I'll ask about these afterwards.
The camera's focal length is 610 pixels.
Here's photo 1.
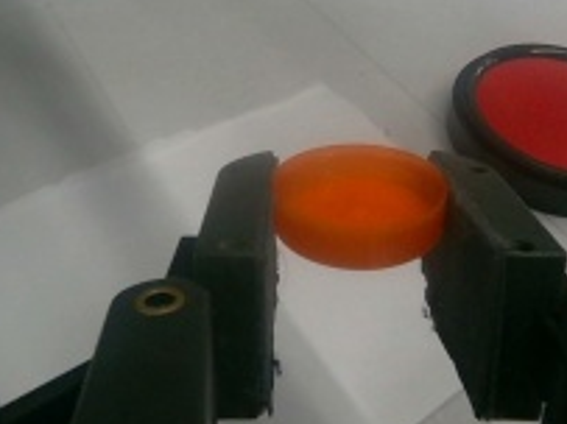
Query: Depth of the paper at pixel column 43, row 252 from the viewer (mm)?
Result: 161 millimetres
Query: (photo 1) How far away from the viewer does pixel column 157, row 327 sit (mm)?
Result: 65 millimetres
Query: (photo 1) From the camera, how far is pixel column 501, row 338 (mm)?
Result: 73 millimetres
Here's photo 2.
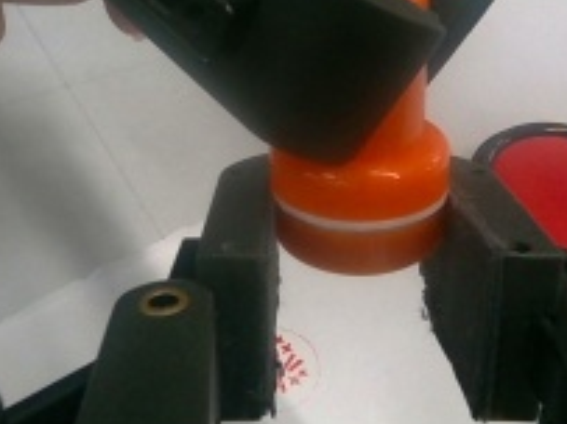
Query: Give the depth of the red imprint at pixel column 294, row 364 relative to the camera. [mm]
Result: 164 millimetres
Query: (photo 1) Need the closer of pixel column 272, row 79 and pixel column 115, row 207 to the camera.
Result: pixel column 115, row 207
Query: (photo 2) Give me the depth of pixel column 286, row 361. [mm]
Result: 164 millimetres
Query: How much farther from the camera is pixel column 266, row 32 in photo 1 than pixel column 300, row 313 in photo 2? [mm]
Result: 52 millimetres
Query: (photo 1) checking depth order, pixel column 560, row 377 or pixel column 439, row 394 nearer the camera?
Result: pixel column 560, row 377
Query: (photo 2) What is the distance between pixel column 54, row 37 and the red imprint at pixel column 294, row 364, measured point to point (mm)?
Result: 185 millimetres
